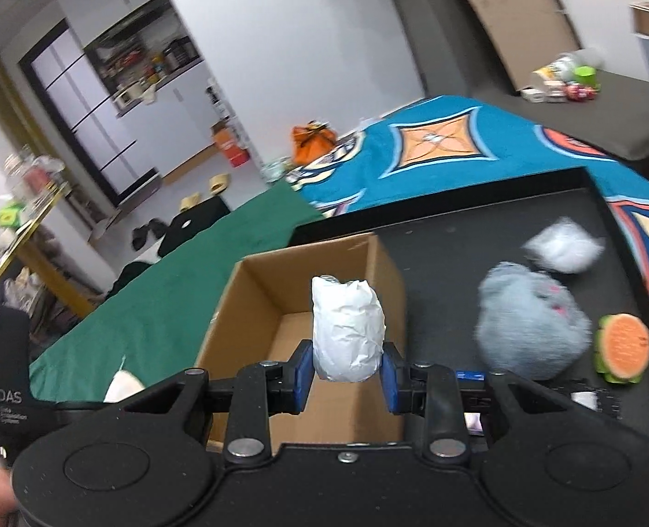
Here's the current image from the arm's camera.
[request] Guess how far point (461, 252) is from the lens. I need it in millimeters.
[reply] 365 millimeters.
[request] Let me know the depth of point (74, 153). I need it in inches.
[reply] 97.1 inches.
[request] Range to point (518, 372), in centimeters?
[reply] 21.7 centimeters.
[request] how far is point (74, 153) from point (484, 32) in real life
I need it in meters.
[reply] 3.336 meters.
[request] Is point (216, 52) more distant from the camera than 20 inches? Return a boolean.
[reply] True
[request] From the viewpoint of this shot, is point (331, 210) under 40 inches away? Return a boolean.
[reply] True
